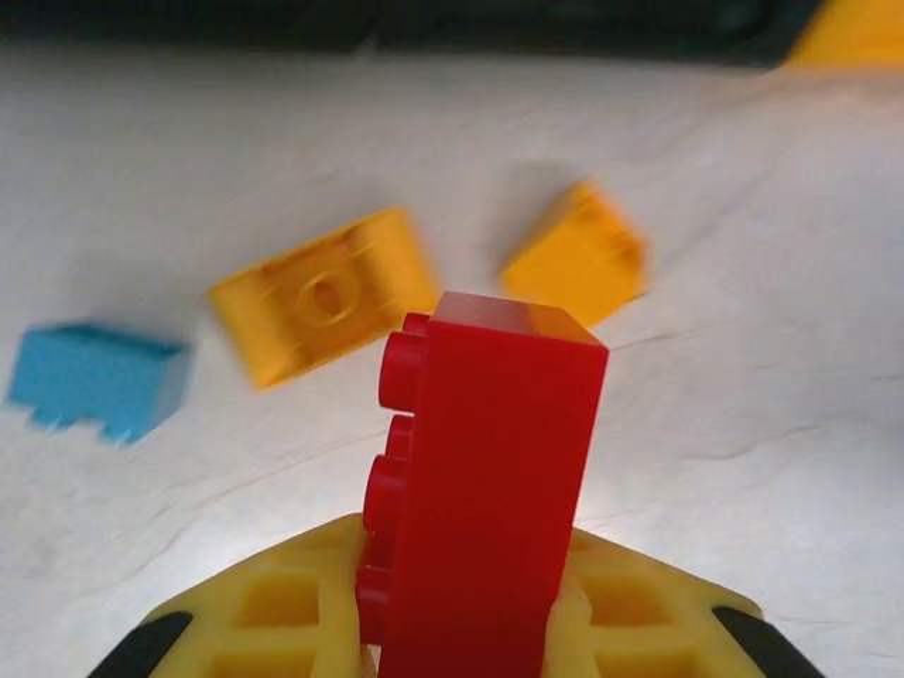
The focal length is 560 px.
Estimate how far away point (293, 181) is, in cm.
16.5
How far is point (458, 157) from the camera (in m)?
0.17
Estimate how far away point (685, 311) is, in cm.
19.3
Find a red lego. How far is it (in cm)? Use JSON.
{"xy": [475, 480], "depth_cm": 5.6}
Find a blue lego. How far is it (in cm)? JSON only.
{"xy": [79, 370], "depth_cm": 13.0}
